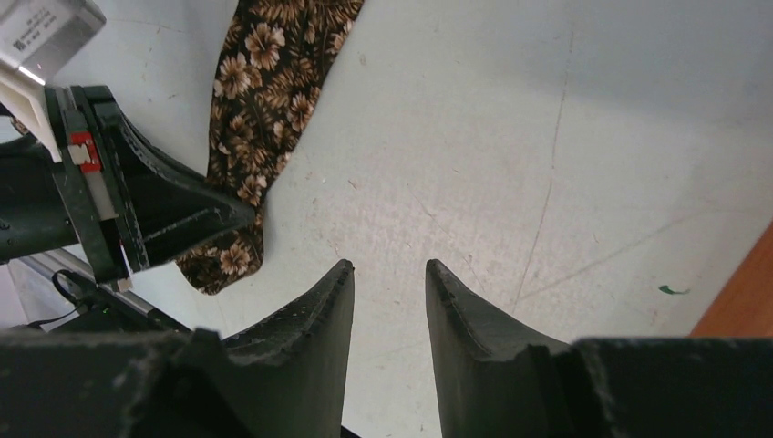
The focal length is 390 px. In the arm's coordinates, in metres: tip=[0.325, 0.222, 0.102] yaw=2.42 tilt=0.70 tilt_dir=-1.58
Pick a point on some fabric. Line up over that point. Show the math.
Fabric: at (285, 36)
Where the gripper would land: (469, 196)
Error right in the image ~ -0.115 m
Error up in the image ~ 0.088 m
Image right, in the arm's axes = (cos(yaw), sin(yaw)) = (cos(2.42), sin(2.42)) = (-0.751, 0.661)
Image up, in the arm's axes = (-sin(yaw), cos(yaw)) = (-0.661, -0.751)
Move = error right * image right + error up * image up = -0.115 * (-0.751, 0.661) + 0.088 * (-0.661, -0.751) = (0.028, -0.142) m
Goal = tip + move = (0.325, 0.222) + (0.028, -0.142) = (0.353, 0.080) m
Distance to move = sqrt(0.028**2 + (-0.142)**2) = 0.145 m
Lined up before the move (within 0.02 m)? 0.145 >= 0.02, so no
